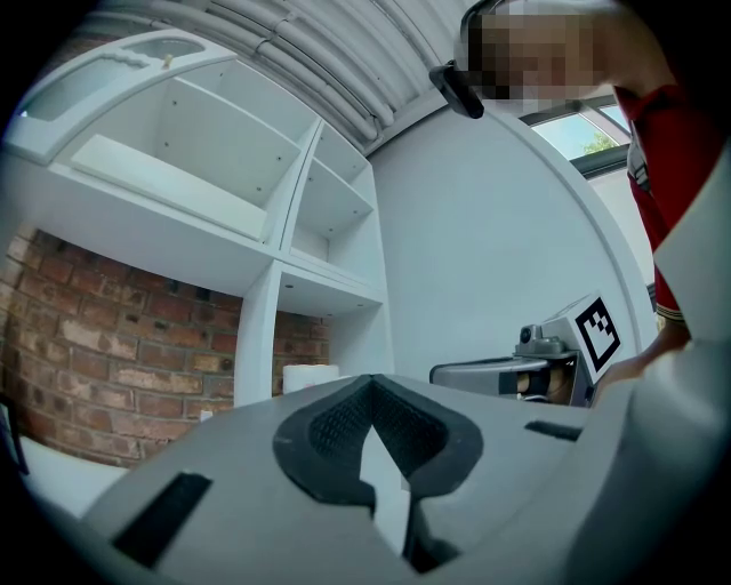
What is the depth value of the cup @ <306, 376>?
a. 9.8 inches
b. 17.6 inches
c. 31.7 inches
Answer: a. 9.8 inches
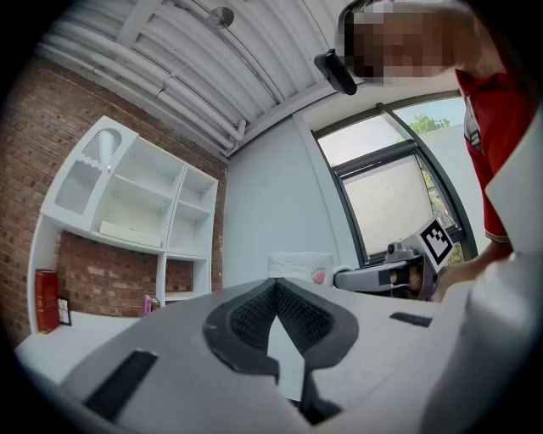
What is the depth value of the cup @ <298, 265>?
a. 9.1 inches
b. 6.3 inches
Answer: b. 6.3 inches
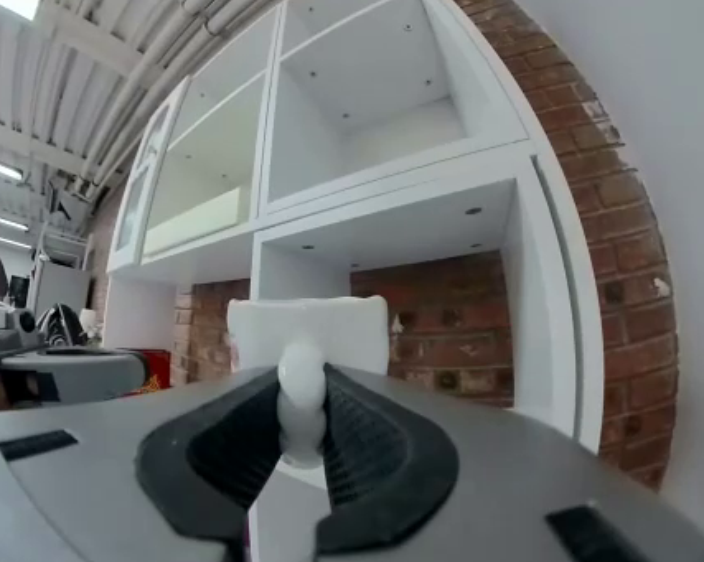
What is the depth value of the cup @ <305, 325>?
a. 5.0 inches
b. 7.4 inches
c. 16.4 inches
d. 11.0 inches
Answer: a. 5.0 inches
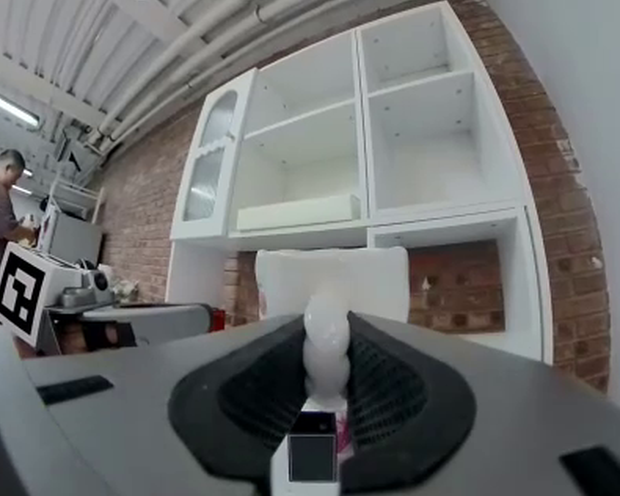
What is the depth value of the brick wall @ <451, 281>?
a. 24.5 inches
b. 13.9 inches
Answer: a. 24.5 inches
